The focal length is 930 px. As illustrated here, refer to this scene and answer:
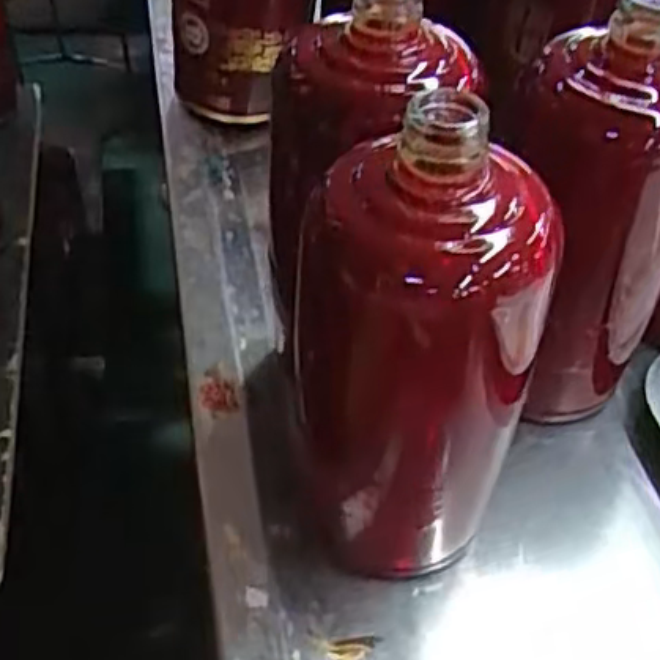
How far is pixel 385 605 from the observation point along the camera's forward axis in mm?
367

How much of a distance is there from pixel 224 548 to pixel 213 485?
0.034 meters

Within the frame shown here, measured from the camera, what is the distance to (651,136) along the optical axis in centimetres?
34.6

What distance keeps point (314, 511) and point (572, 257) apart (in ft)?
0.505

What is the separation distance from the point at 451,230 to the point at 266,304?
23.1 centimetres

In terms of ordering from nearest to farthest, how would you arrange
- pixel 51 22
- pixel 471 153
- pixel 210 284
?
pixel 471 153, pixel 210 284, pixel 51 22

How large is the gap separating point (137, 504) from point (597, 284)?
2.912 feet

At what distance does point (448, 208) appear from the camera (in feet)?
0.900

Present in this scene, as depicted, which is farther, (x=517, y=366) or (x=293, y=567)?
(x=293, y=567)

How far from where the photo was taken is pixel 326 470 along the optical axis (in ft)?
1.307

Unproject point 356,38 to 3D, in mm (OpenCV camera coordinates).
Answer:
(10, -109, 347)

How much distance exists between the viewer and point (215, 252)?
51.7 centimetres

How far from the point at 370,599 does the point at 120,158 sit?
1613 mm

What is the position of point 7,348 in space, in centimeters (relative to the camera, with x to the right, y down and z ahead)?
(-24.9, 1.5, 72.0)

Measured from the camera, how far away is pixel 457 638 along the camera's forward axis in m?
0.352

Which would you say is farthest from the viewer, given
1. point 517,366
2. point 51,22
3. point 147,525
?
point 51,22

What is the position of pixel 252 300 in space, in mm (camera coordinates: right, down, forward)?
(-41, -16, 495)

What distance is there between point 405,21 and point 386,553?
0.665 ft

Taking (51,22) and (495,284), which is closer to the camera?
(495,284)

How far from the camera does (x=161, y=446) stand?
136.8 centimetres

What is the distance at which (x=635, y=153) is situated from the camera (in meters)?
0.351

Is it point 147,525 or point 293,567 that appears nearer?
point 293,567

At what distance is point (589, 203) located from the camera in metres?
0.372
